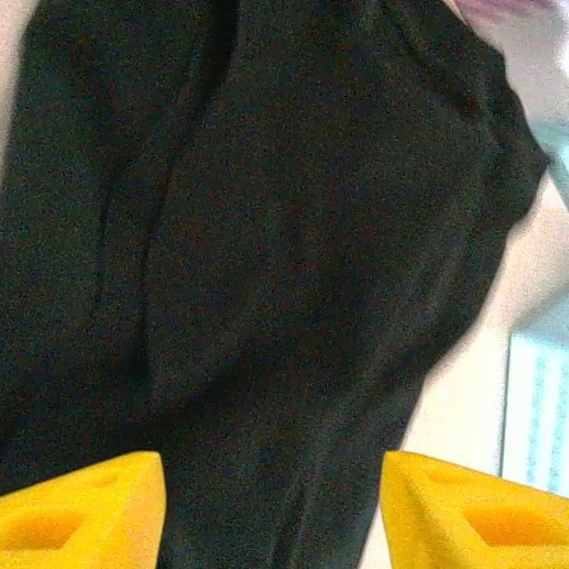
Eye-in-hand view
distance camera to the dark cloth at pixel x=271, y=179 (mm):
175
Up/down to aim the jaws at the dark cloth at pixel x=271, y=179 (camera frame):
up
